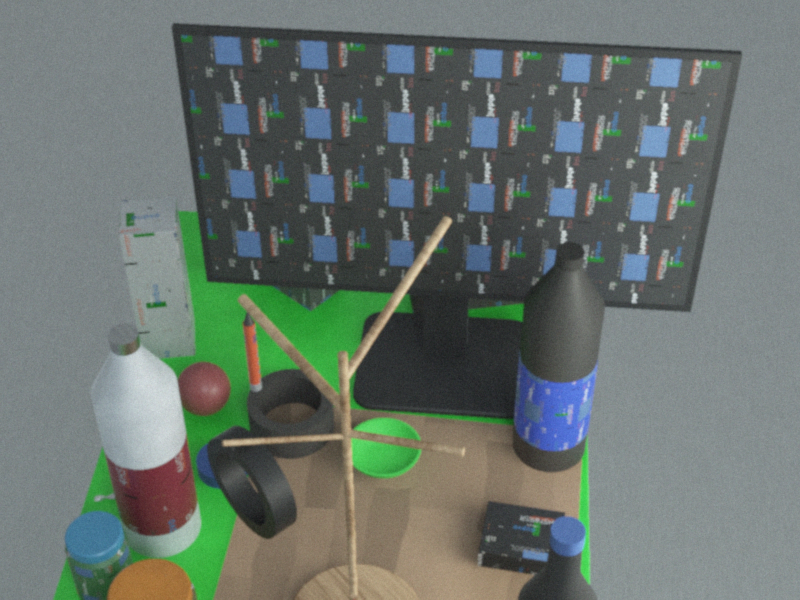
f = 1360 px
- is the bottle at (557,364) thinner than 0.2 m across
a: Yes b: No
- a
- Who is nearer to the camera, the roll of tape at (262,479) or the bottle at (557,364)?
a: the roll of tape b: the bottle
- a
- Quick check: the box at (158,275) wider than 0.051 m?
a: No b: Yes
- b
